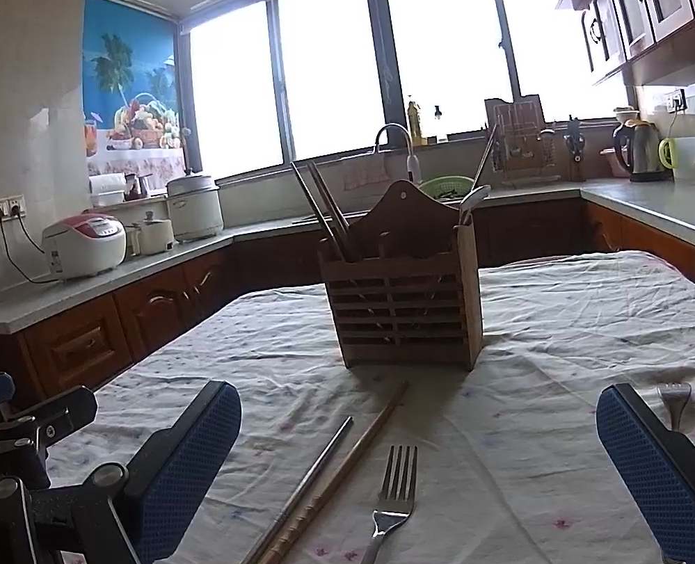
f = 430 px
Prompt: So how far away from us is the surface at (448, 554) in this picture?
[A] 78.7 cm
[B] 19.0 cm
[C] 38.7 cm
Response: [B] 19.0 cm

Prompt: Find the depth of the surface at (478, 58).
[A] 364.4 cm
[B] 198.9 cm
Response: [B] 198.9 cm

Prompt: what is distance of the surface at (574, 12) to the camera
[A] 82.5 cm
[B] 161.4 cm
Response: [B] 161.4 cm

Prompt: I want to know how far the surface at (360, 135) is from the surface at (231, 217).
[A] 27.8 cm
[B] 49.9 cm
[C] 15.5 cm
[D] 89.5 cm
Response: [D] 89.5 cm

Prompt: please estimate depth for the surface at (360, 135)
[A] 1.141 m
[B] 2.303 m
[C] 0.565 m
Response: [B] 2.303 m

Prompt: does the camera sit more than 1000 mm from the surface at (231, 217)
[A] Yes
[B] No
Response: [A] Yes

